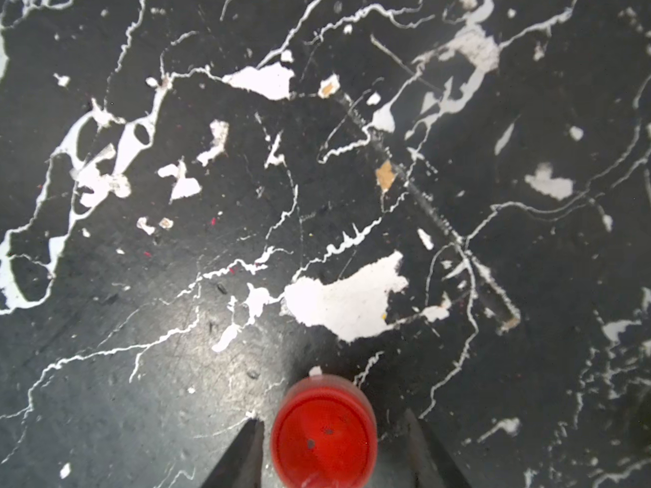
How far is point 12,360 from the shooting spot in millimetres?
123

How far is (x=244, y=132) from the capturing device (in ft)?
0.376

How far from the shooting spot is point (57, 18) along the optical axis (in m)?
0.120

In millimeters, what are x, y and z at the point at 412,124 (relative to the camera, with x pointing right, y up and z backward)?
(29, 37, -110)

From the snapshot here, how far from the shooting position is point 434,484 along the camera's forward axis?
0.263 ft

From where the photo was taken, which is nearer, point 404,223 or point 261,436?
point 261,436

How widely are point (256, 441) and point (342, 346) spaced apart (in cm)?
3.9

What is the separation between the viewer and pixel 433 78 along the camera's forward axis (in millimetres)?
109

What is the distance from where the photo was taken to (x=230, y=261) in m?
0.116

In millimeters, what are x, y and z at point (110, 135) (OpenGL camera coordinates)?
(-74, 35, -119)

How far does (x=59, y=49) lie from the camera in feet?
0.394

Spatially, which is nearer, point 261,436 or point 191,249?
point 261,436

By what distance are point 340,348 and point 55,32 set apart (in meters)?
0.141

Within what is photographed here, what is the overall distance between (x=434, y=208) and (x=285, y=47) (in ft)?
0.230

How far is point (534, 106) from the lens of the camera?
106 millimetres

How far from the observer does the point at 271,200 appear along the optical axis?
11.4cm

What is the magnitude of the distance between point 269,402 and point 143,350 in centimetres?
4.7

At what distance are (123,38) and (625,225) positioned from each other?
0.176 m

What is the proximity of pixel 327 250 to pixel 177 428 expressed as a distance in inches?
3.04

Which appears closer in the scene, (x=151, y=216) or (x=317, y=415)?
(x=317, y=415)

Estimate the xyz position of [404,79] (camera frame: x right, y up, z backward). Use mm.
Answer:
(26, 50, -110)
